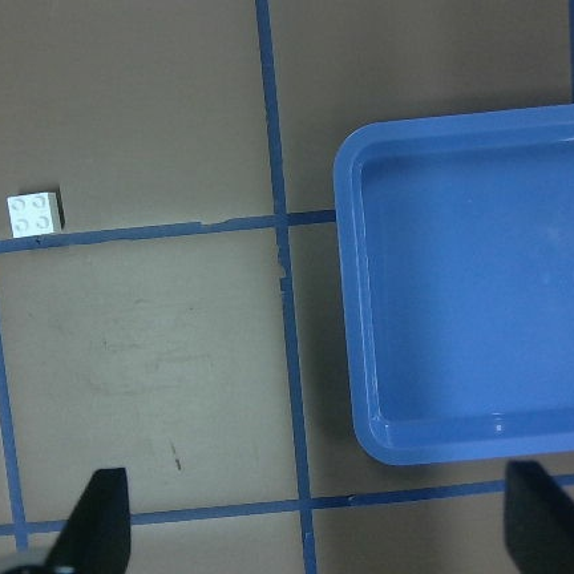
Need to align with the white block: what's my horizontal and vertical correction (centimetres)? Answer in a sentence. Answer: The horizontal and vertical correction to target the white block is 19.1 cm to the left and 5.5 cm up.
Find the depth of the white block. Use centimetres. Answer in a sentence. Answer: From the viewpoint of this photo, the white block is 47.5 cm away.
